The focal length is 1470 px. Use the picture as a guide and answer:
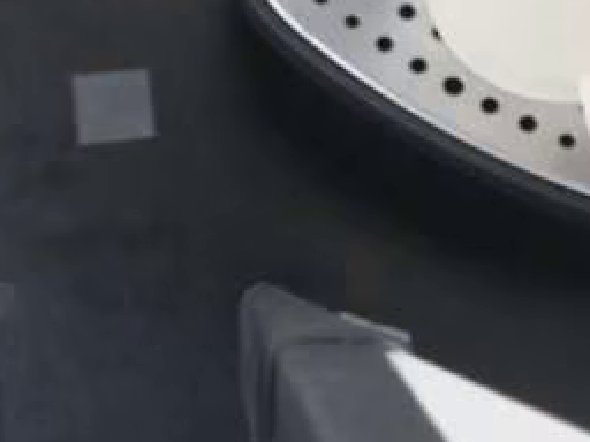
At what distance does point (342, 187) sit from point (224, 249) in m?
0.032

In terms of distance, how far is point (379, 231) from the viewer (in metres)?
0.355

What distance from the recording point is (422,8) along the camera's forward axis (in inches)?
13.38

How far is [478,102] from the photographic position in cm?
33.2

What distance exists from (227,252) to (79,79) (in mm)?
59

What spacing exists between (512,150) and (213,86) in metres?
0.079

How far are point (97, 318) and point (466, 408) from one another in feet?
0.861

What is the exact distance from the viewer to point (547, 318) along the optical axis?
1.144 feet

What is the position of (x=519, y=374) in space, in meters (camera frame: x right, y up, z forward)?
(0.051, -0.035, 0.343)

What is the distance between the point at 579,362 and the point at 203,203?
0.095 m

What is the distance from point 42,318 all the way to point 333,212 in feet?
0.242

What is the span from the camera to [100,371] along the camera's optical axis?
0.339 meters

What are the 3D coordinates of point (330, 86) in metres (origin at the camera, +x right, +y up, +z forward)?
(0.008, 0.030, 0.340)

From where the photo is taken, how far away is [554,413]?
13.40 inches

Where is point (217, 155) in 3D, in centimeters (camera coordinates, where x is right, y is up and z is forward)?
(-1.9, 1.6, 36.0)

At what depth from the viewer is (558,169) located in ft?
1.074

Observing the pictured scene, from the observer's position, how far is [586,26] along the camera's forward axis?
289 mm

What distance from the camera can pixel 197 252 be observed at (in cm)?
35.1
